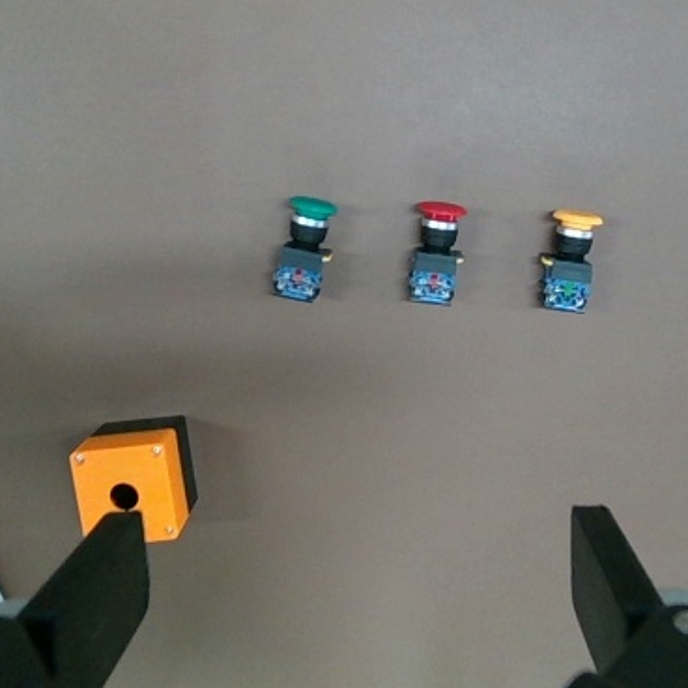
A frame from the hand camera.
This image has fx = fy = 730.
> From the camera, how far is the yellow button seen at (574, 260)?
The yellow button seen at (574, 260) appears at a camera distance of 58.0cm.
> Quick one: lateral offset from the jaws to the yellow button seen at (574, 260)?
The TCP must translate sideways to align with the yellow button seen at (574, 260), by 15.0cm to the right.
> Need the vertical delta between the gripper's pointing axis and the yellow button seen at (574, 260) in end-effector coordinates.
The up/down offset of the yellow button seen at (574, 260) from the tool axis, in the end effector's frame, is 0.8cm up.
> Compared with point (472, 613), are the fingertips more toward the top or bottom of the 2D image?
The fingertips are closer to the top edge than point (472, 613).
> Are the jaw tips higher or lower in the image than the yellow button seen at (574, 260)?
The jaw tips are lower in the image.
